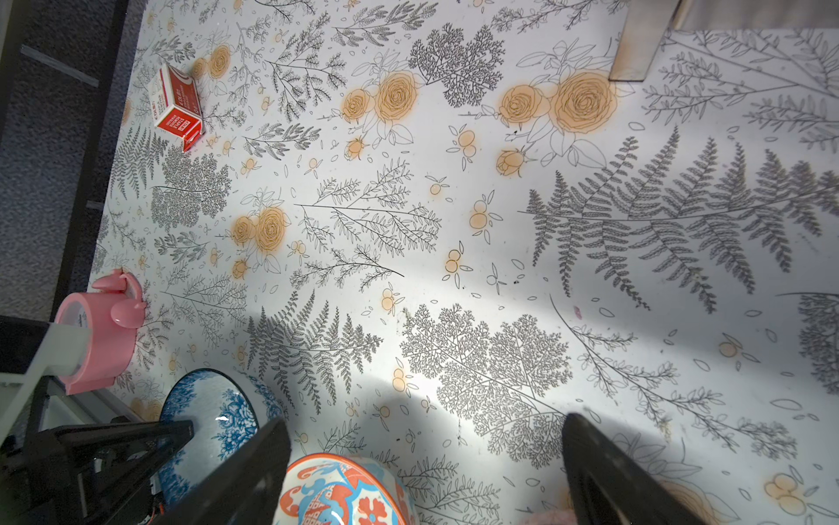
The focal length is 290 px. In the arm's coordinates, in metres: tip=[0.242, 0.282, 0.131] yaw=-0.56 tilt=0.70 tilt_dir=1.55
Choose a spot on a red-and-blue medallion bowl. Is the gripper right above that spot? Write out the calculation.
Red-and-blue medallion bowl: at (344, 495)
Spot straight below the gripper: (494, 362)
Error right in the picture ≈ -0.117 m
Error up in the picture ≈ -0.102 m
Picture right, in the arm's axes = (cos(yaw), sin(yaw)) = (cos(-0.56), sin(-0.56)) = (0.847, -0.531)
Picture up, in the arm's axes = (-sin(yaw), cos(yaw)) = (0.531, 0.847)
Move = error right · picture right + error up · picture up = -0.117 · (0.847, -0.531) + (-0.102) · (0.531, 0.847) = (-0.153, -0.024) m
New position = tip + move = (0.242, 0.282) + (-0.153, -0.024) = (0.089, 0.258) m
Distance to move = √((-0.153)² + (-0.024)²) = 0.155 m
Lined up (within 0.02 m)? 0.155 ≥ 0.02, so no
